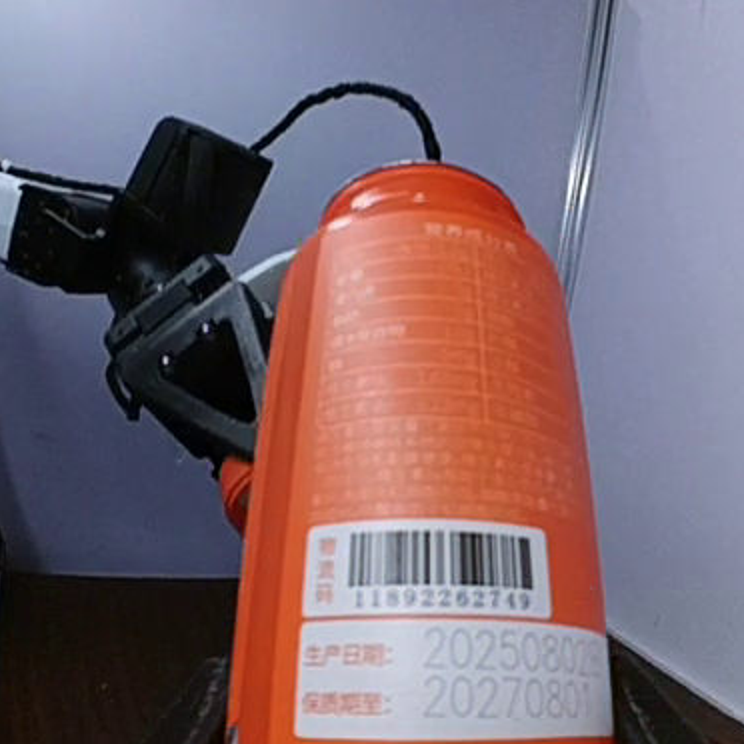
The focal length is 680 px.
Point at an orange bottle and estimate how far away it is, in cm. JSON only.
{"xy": [423, 669], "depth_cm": 6.3}
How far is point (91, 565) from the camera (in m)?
0.739
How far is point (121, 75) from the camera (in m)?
0.663
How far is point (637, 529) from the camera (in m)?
0.823
